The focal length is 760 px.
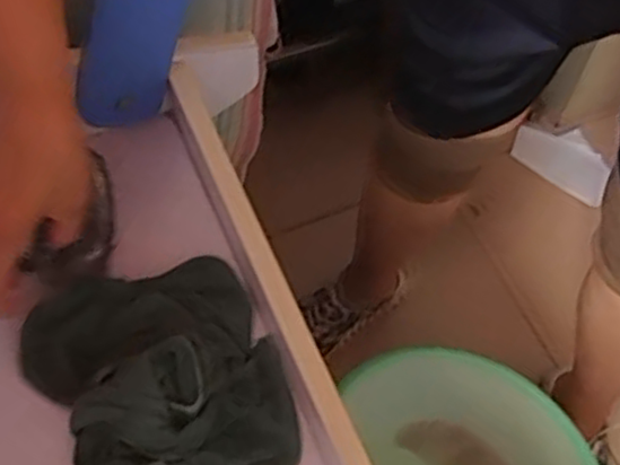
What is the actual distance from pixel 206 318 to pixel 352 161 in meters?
0.758

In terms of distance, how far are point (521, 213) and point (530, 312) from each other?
159mm

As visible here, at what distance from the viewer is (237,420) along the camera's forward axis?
0.451m

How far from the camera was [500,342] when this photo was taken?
1.126 meters

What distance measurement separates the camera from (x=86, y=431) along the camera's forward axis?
0.443 metres

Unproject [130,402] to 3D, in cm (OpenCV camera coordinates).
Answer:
(-10.5, 9.9, 43.8)

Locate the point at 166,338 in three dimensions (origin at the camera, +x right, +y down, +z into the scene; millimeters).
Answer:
(-88, 65, 463)

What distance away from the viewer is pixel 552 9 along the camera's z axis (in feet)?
1.881

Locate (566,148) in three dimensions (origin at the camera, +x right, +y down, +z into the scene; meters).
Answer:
(0.430, -0.141, 1.287)

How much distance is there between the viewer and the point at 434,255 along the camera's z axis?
119.8 centimetres

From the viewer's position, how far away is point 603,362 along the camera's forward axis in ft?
2.758

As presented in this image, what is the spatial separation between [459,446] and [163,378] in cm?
46.7

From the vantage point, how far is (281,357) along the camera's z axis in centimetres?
49.1

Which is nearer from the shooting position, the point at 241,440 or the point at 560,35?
the point at 241,440

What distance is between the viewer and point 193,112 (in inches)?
21.12

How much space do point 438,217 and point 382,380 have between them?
0.689 ft

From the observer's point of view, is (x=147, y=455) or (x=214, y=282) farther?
(x=214, y=282)

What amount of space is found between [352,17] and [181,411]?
2.853 feet

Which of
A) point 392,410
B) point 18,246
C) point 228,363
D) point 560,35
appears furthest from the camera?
point 392,410

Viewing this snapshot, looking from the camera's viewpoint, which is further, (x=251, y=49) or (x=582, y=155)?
(x=582, y=155)

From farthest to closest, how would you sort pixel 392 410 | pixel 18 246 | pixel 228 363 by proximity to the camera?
pixel 392 410 > pixel 228 363 > pixel 18 246

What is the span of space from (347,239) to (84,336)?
0.740 meters

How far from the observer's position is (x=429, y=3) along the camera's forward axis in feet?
1.990
